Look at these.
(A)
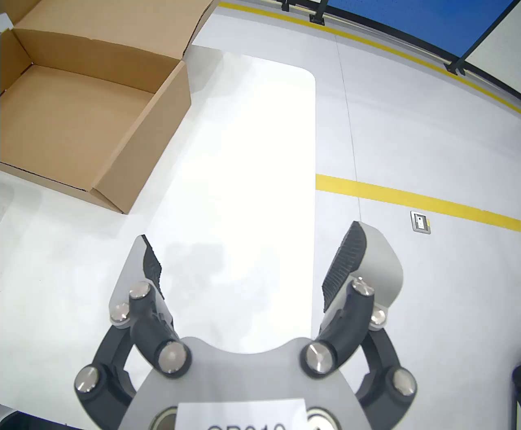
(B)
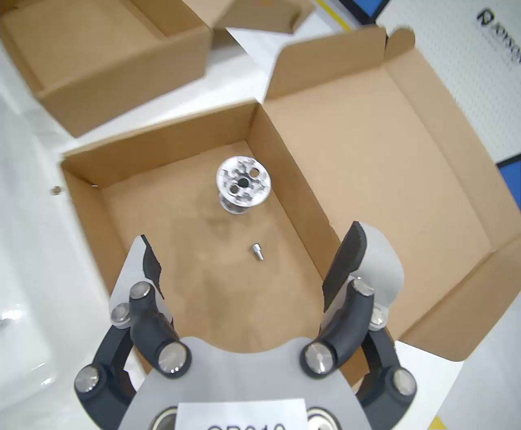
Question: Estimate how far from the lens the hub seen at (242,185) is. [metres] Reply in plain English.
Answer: Depth: 0.210m.

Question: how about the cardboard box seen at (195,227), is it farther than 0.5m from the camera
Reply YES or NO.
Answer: NO

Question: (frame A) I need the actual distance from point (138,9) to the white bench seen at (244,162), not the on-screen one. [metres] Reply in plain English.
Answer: I'd say 0.287m.

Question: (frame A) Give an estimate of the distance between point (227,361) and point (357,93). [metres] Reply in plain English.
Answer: Roughly 1.567m.

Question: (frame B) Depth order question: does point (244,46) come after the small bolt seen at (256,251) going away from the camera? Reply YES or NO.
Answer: YES

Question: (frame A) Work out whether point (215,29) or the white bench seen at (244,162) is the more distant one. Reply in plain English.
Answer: Probably point (215,29).

